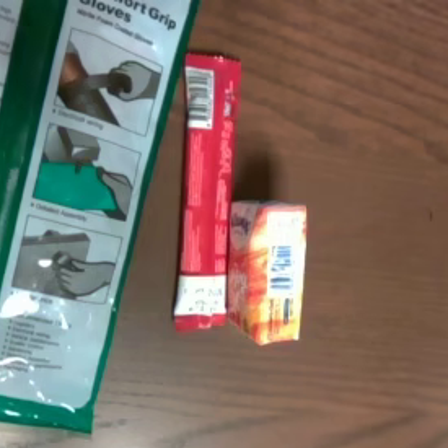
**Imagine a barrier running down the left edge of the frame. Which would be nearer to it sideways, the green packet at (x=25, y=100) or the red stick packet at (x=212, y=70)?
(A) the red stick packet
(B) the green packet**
(B)

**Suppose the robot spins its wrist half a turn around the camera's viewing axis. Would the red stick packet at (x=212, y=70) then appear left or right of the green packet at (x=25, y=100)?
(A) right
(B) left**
(B)

